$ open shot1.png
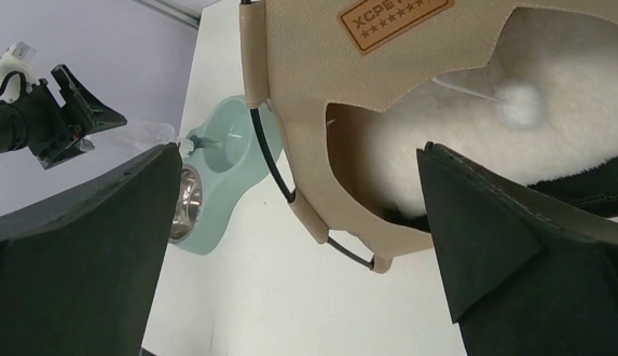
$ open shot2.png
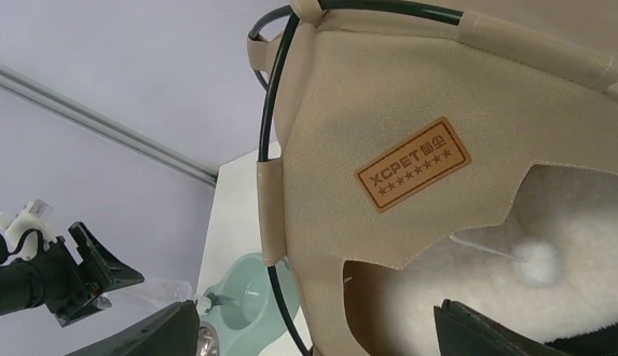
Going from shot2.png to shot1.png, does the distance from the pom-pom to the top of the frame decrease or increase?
Decrease
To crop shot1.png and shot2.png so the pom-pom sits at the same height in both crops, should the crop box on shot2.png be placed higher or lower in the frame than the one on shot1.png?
Lower
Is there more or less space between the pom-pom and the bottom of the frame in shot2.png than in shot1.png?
Less
